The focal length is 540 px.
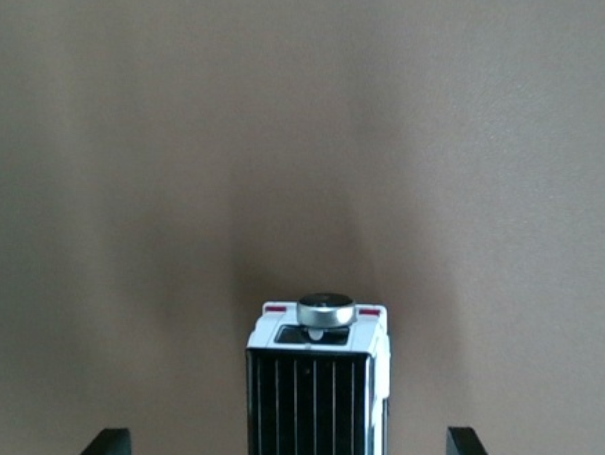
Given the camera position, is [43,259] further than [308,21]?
Yes

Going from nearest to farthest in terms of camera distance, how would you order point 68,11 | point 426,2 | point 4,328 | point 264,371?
point 264,371 → point 426,2 → point 68,11 → point 4,328

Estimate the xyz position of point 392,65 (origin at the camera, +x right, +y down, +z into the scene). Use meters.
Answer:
(0.036, -0.064, 0.211)

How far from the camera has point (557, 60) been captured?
20.0 centimetres

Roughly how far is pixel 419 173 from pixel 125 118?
0.416ft

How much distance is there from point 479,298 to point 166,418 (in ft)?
0.493

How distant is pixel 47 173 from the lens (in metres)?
0.242

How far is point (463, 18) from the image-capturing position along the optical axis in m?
0.204

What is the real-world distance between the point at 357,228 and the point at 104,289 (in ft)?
0.385

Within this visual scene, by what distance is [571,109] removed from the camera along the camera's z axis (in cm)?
20.1

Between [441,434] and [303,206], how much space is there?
0.114m

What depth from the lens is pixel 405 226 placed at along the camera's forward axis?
0.217 metres

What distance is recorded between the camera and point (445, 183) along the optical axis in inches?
8.37

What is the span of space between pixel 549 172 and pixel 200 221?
144mm

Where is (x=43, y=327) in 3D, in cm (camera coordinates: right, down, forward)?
(-12.0, 4.6, 25.1)

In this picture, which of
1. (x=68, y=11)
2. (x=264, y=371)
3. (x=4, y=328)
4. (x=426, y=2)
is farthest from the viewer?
(x=4, y=328)

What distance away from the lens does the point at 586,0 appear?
19.6 cm

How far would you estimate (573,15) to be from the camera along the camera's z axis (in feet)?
0.647

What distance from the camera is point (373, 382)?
0.592 feet

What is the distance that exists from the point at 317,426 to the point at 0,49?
0.208 meters

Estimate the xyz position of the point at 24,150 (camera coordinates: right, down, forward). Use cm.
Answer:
(-12.4, -3.4, 24.3)

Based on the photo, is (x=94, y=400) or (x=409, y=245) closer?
(x=409, y=245)

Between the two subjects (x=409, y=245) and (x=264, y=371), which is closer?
(x=264, y=371)
